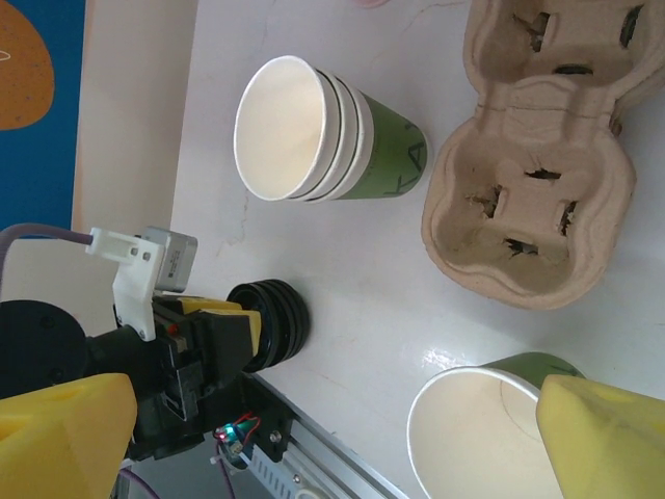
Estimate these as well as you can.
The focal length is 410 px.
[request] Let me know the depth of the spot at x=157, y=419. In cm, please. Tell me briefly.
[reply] About 40.8 cm from the camera.
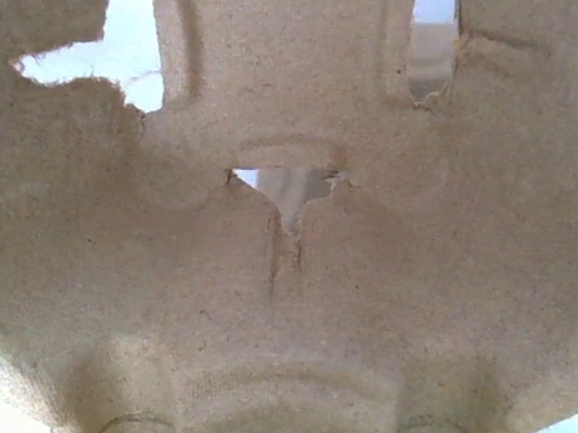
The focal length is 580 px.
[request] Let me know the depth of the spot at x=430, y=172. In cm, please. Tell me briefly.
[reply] About 9.9 cm from the camera.
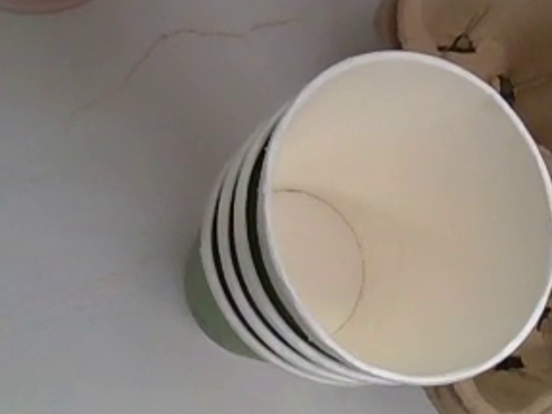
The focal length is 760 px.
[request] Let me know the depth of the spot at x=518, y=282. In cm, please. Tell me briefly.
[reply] About 21.0 cm from the camera.
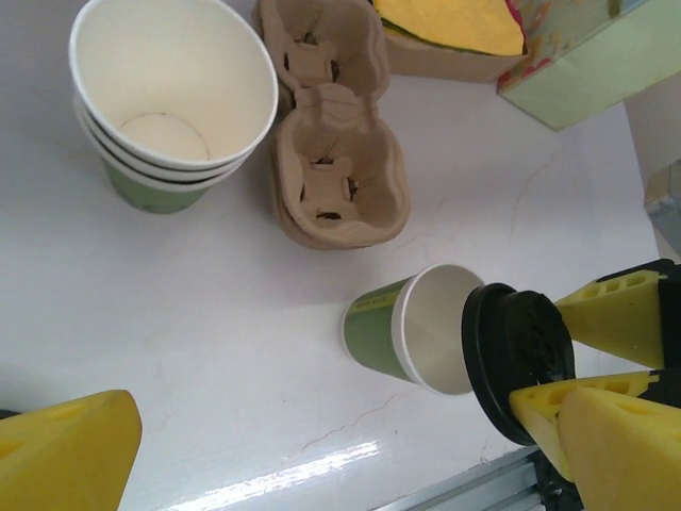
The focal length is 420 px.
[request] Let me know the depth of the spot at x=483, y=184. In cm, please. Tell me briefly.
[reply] About 47.1 cm from the camera.
